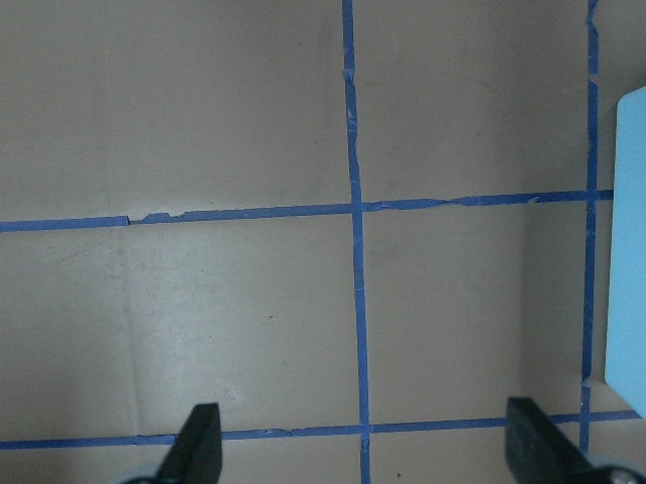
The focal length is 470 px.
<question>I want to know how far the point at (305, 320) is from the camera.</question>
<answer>49.3 centimeters</answer>
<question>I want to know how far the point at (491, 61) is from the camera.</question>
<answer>45.2 centimeters</answer>
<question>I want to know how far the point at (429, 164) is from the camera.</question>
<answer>46.8 centimeters</answer>
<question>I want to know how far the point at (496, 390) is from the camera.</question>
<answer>50.6 centimeters</answer>
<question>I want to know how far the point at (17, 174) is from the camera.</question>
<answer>46.8 centimeters</answer>
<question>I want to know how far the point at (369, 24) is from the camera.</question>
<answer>44.6 centimeters</answer>
